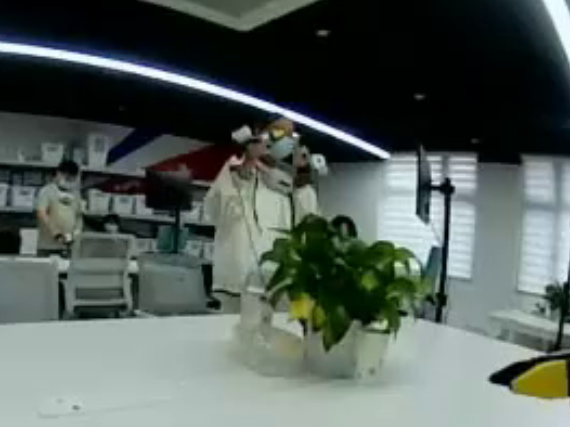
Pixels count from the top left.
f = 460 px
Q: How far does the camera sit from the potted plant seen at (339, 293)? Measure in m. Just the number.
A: 0.90
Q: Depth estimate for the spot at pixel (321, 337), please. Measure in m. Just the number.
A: 0.89
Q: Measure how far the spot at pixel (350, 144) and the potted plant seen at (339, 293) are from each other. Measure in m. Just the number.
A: 5.53
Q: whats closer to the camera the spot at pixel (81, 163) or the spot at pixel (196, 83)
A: spot at pixel (196, 83)
